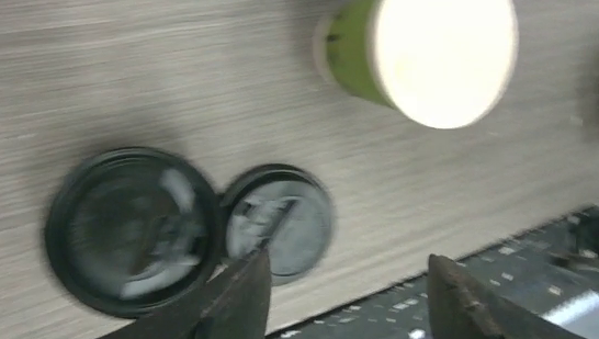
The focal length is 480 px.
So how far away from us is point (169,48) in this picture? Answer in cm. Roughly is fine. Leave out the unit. 30
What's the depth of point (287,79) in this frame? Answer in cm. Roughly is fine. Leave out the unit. 33
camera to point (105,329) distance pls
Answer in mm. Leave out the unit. 318
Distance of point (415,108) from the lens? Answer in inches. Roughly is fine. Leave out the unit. 10
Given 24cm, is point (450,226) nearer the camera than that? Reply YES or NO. NO
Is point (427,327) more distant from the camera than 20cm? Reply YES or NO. YES
